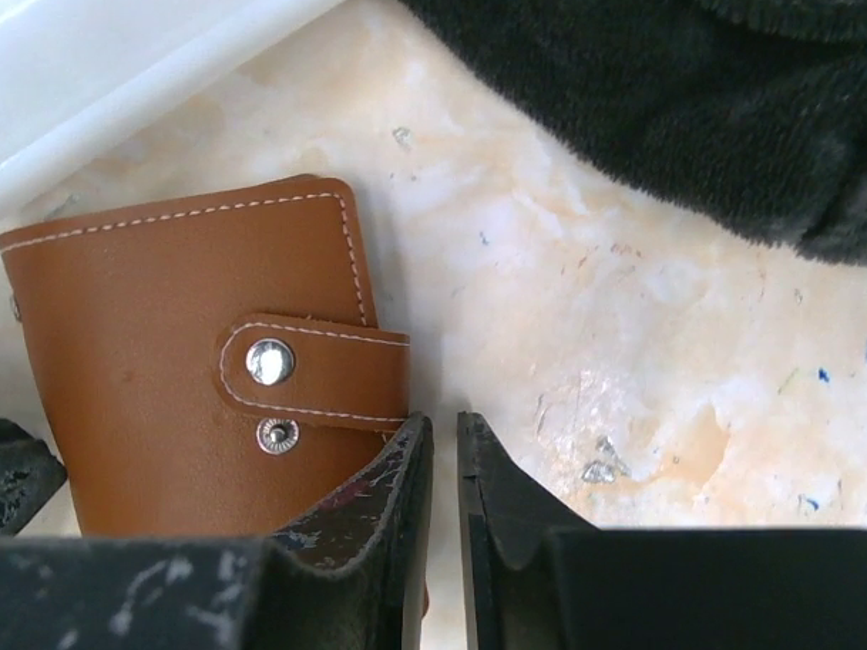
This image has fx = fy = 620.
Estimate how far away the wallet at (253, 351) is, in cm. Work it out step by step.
Physical span: about 7.6 cm
Edge pixels: (44, 407), (377, 319)
Span in the image = sqrt((377 - 44)^2 + (407 - 319)^2) = 344 px
Depth = focal length * physical span / span in the image = 620 * 7.6 / 344 = 13.7 cm
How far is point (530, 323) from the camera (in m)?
0.153
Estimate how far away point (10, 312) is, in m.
0.144
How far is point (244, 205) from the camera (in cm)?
13.0
